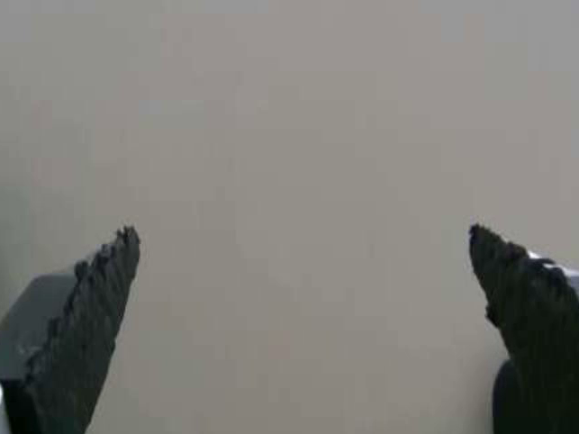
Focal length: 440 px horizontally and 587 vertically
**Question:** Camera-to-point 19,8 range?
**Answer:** Maybe 1.46 m.

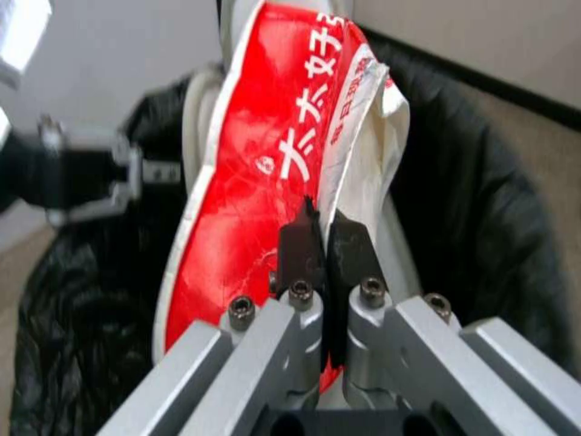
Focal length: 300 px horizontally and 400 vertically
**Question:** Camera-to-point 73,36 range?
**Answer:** Maybe 0.63 m.

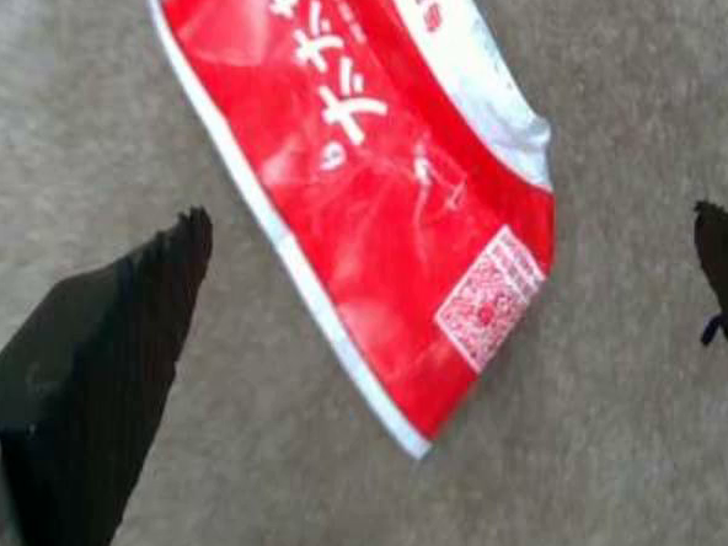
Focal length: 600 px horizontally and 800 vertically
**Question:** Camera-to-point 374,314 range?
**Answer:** Maybe 0.22 m.

